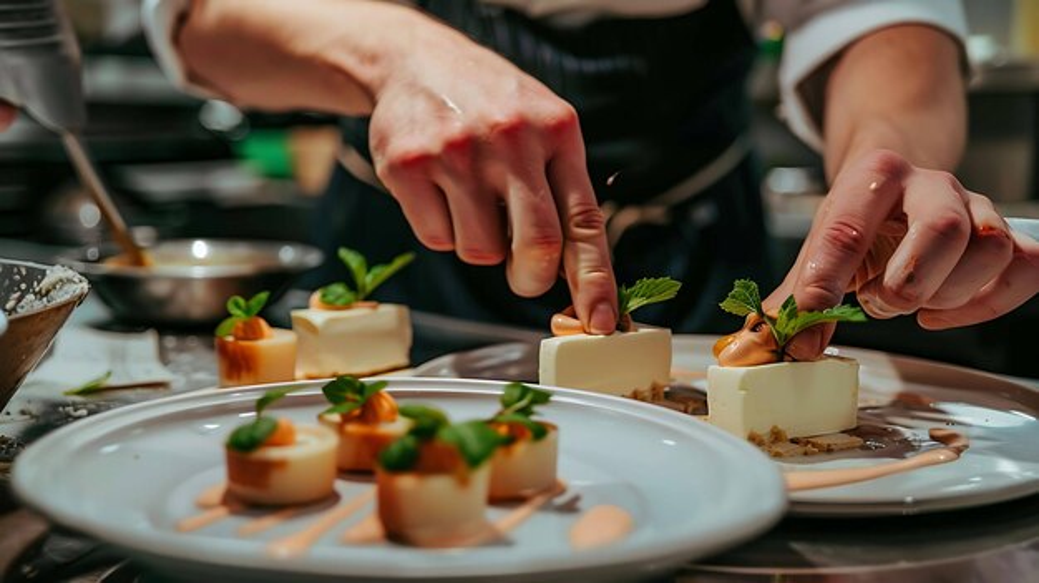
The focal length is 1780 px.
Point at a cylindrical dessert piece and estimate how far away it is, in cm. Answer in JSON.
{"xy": [434, 500], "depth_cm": 65.8}
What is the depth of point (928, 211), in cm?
85.6
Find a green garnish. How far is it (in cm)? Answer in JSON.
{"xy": [787, 313], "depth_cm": 85.6}
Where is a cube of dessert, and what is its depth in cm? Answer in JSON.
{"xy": [784, 397], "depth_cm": 85.3}
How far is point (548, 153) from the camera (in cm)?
91.4
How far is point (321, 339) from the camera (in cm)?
100.0
